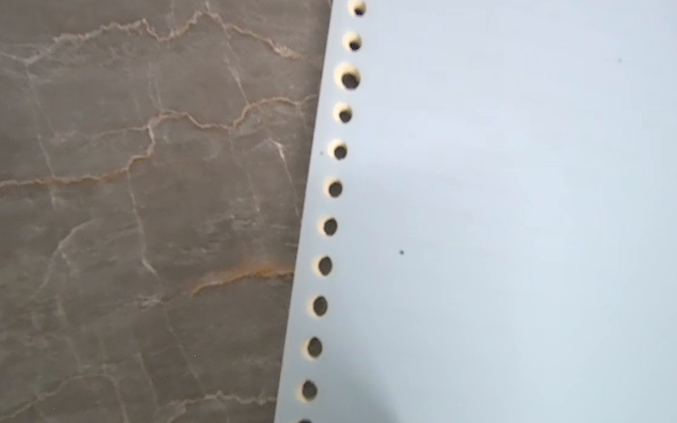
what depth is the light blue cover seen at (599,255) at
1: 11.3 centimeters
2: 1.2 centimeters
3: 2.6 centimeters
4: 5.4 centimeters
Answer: 1: 11.3 centimeters
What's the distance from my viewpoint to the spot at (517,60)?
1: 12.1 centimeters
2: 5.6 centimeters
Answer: 1: 12.1 centimeters
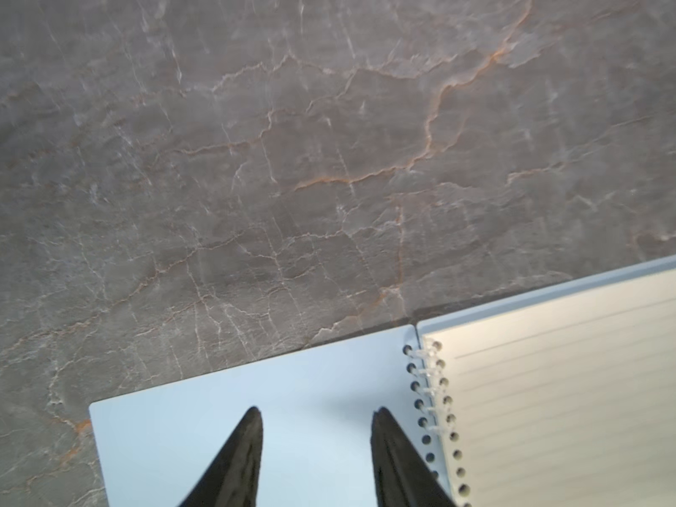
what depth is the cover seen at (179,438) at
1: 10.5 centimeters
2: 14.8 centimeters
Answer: 2: 14.8 centimeters
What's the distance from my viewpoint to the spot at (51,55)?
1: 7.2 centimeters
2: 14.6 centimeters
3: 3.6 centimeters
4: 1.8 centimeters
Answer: 2: 14.6 centimeters
